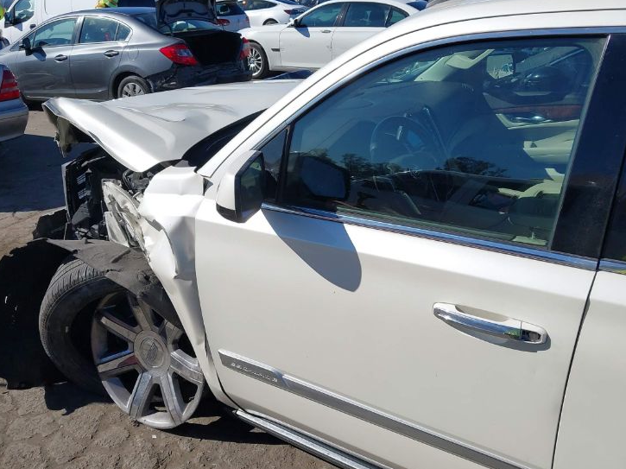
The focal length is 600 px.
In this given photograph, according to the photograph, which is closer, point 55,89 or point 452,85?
point 452,85

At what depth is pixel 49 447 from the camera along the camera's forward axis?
2756 millimetres

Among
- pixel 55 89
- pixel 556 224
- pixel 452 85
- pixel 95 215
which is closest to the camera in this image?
pixel 556 224

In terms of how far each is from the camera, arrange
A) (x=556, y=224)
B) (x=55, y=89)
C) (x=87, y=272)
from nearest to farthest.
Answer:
(x=556, y=224), (x=87, y=272), (x=55, y=89)

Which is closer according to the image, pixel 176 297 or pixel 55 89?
pixel 176 297

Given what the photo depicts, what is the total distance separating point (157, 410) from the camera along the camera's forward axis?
2936mm

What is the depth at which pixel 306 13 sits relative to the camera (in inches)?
453

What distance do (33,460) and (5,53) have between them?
27.4 ft

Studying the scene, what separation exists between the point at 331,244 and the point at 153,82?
693cm

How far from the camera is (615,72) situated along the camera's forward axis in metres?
1.49

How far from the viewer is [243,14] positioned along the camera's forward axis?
47.1ft

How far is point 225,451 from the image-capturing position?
2704 millimetres

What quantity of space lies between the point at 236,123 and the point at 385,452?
1598 mm

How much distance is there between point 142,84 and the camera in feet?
27.2

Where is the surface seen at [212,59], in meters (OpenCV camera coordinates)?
(-1.47, -2.57, 8.71)

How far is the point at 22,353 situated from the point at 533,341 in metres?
2.50

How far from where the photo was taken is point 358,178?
1.99 meters

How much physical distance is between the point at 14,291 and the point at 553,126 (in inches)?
101

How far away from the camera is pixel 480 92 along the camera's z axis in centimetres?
191

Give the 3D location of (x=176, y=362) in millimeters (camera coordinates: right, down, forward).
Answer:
(-597, 559, 2637)

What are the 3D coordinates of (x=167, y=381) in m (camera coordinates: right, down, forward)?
(-0.65, 0.66, 2.72)

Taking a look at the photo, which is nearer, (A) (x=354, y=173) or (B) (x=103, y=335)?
(A) (x=354, y=173)

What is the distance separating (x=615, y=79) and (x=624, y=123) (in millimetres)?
118
